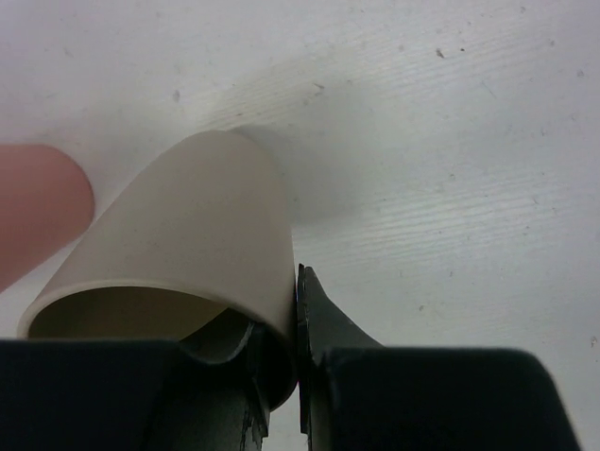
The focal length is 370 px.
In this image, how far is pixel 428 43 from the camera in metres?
0.17

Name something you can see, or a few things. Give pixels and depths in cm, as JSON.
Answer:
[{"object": "beige cup", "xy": [188, 227], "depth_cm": 10.2}]

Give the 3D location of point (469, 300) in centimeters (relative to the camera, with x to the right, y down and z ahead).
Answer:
(9.8, 4.3, 21.0)

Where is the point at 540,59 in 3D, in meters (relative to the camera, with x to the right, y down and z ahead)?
(0.112, -0.078, 0.169)

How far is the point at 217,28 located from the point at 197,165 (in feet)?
0.30

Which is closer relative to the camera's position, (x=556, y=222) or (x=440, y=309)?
(x=556, y=222)

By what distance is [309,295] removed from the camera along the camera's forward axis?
0.359 ft

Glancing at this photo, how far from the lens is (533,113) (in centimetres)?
17.6

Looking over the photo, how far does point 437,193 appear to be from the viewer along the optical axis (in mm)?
194

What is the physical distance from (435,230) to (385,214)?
29 mm

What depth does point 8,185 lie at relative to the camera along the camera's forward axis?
6.39 inches

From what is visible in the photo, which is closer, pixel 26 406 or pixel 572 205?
pixel 26 406

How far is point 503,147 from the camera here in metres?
0.18

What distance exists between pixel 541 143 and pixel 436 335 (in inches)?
4.74

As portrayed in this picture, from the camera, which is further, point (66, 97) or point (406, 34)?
point (66, 97)

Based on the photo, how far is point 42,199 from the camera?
0.584ft

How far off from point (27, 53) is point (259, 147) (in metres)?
0.14

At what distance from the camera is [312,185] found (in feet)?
0.66
